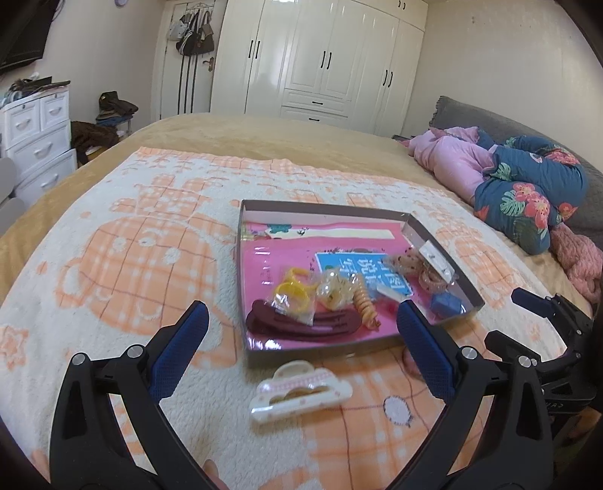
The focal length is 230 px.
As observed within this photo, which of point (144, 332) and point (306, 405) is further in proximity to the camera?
point (144, 332)

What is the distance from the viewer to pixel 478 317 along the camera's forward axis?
0.255 meters

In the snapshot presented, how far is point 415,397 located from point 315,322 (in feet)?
0.415

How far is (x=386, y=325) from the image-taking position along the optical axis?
0.764ft

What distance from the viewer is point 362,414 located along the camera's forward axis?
148 millimetres

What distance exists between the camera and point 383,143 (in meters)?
1.425

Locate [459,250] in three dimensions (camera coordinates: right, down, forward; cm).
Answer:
(32.4, 2.0, 39.8)

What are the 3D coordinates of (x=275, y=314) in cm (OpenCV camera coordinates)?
(-2.3, 6.7, 20.2)

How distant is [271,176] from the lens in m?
0.501

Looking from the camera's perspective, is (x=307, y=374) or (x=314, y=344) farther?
(x=314, y=344)

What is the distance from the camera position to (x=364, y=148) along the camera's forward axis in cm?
106.4

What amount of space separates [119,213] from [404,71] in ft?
10.418

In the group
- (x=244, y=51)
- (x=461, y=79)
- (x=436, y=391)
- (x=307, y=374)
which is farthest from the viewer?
(x=244, y=51)

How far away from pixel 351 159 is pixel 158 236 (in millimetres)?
712

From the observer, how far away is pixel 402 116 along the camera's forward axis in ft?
8.155

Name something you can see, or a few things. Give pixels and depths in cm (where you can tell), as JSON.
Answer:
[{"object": "bagged yellow ring", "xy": [291, 298]}, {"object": "blue floral quilt", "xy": [527, 192]}, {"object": "spiral hair tie", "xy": [365, 307]}, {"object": "small blue box", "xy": [447, 304], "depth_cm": 23.9}, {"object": "shallow brown box", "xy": [241, 264]}, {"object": "dark red hair clip", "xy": [301, 324], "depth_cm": 20.4}]

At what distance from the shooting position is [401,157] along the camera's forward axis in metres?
1.137

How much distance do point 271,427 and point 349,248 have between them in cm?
25.9
